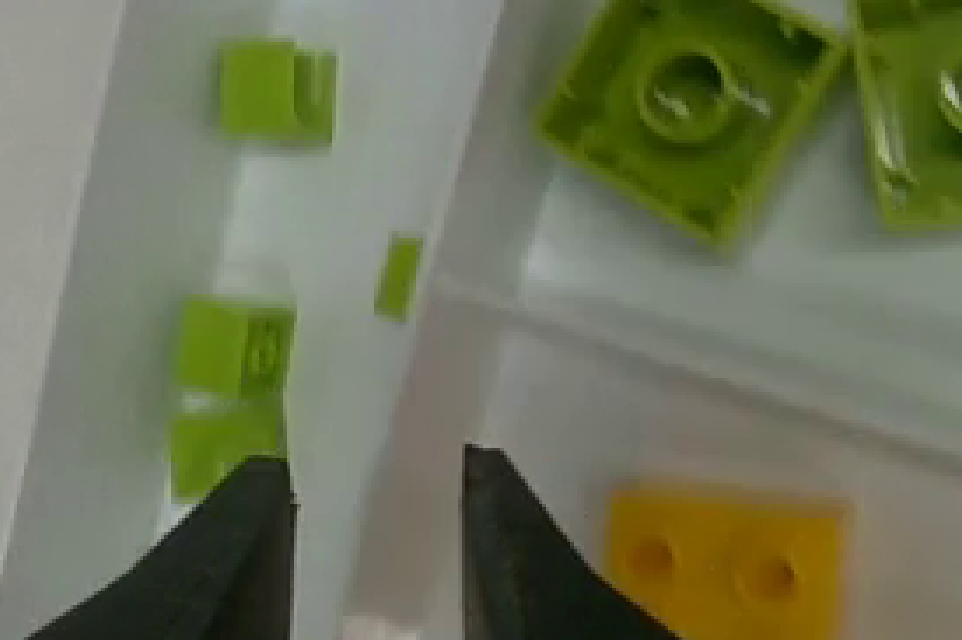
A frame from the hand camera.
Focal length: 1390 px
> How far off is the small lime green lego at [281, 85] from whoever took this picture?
Somewhere near 8.8 inches.
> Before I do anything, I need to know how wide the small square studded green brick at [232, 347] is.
Approximately 0.7 inches.
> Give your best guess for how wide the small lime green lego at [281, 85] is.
Around 0.7 inches across.
